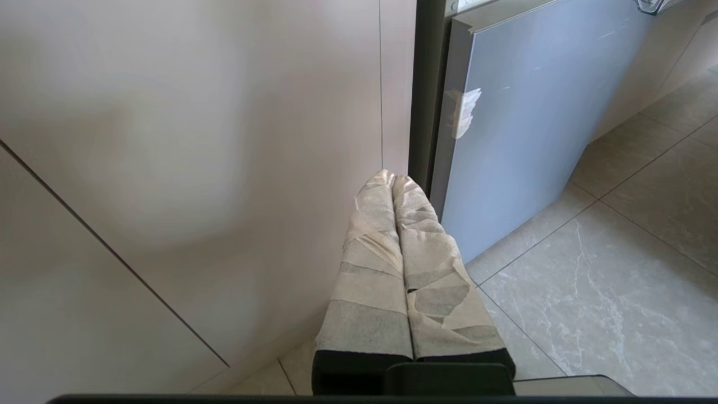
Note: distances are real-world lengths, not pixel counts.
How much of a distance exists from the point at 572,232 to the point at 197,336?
1142 millimetres

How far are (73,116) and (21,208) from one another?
124mm

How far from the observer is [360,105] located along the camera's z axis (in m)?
0.599

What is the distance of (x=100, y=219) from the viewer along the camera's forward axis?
0.462 m

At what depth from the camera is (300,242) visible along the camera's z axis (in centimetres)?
73.1

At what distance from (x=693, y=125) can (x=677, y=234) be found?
1.984ft

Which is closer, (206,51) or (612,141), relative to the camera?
(206,51)

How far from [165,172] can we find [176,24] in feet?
0.595

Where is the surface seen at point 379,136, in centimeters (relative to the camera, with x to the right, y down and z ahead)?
(4.2, -12.2, 67.4)

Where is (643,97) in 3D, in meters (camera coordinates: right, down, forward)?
(1.085, -0.399, 1.388)

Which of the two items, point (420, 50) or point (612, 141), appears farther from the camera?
point (612, 141)

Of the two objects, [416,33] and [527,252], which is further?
[527,252]

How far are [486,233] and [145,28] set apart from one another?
0.938m

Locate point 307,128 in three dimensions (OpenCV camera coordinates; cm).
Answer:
(-7.3, -11.4, 56.5)

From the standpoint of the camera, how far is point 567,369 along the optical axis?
94.8 centimetres

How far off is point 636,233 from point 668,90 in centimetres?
73.9

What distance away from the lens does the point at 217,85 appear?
17.41 inches

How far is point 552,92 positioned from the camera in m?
0.762

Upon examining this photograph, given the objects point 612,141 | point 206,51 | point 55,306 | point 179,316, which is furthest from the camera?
point 612,141

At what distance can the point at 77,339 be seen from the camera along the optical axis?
0.563 m

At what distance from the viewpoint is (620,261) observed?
1.140m

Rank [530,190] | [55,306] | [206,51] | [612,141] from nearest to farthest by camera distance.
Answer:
[206,51] → [55,306] → [530,190] → [612,141]

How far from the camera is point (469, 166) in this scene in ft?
2.475
